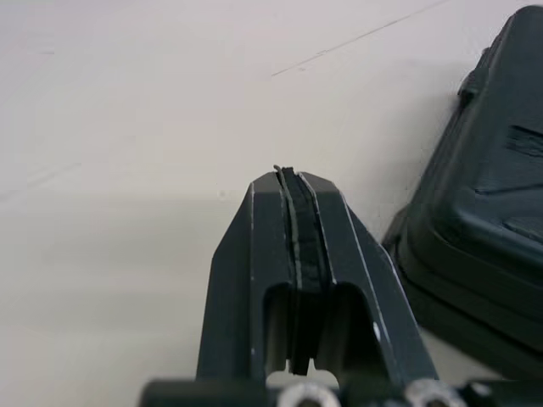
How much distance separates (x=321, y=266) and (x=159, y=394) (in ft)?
0.105

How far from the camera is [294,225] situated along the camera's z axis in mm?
64

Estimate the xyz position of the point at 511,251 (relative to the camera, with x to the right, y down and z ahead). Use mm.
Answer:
(63, 14, 86)

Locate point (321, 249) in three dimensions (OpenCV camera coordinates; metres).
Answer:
(0.009, 0.009, 0.061)

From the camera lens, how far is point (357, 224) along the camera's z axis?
6.5cm

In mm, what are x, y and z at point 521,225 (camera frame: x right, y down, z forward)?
(69, 7, 91)

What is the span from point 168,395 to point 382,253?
1.66 inches

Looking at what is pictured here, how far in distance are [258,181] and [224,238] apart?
0.058ft

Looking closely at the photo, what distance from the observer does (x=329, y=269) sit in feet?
0.186

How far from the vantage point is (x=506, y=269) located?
0.289 feet

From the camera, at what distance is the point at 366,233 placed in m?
0.064

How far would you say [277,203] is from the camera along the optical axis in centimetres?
6.7

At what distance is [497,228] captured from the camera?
0.293ft

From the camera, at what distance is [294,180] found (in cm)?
7.8

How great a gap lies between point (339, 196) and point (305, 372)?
36 millimetres

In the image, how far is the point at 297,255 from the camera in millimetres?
60

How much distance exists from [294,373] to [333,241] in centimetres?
2.8
